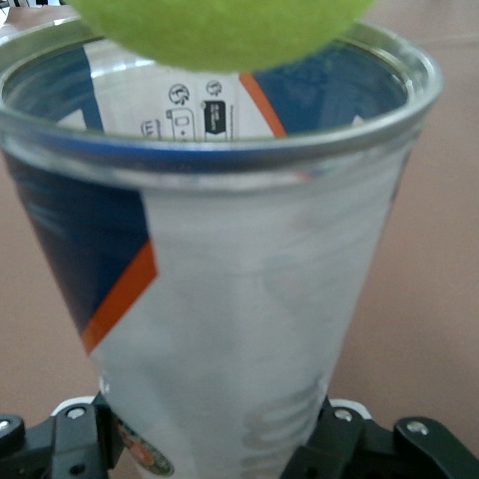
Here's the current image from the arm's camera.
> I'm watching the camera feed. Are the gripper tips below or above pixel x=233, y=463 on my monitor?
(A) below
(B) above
B
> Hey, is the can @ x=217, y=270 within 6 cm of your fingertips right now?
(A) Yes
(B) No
B
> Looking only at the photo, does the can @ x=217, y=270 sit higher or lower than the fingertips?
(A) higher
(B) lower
A
